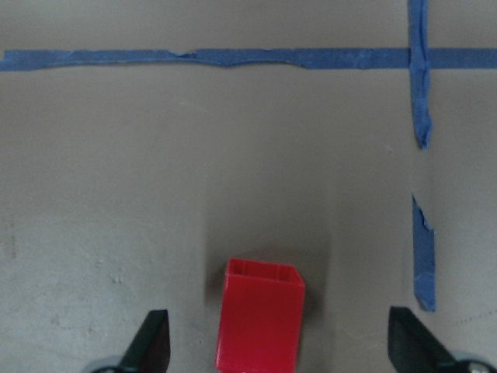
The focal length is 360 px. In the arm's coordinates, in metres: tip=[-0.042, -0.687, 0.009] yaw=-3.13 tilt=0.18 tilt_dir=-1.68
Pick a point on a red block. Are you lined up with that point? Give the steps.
Red block: pixel (261, 323)
Where the gripper would land: (276, 316)
Offset right in the image ≈ -0.008 m
Offset up in the image ≈ 0.003 m
Image right, in the arm's axes = (cos(yaw), sin(yaw)) = (cos(-3.13), sin(-3.13)) = (-1.000, -0.012)
Image up, in the arm's axes = (-sin(yaw), cos(yaw)) = (0.012, -1.000)
Move = offset right * image right + offset up * image up = -0.008 * (-1.000, -0.012) + 0.003 * (0.012, -1.000) = (0.008, -0.003) m
Target = tip + move = (-0.042, -0.687) + (0.008, -0.003) = (-0.034, -0.690) m
Distance to move = sqrt(0.008^2 + (-0.003)^2) = 0.009 m
Lined up (within 0.02 m)? 0.009 < 0.02, so yes
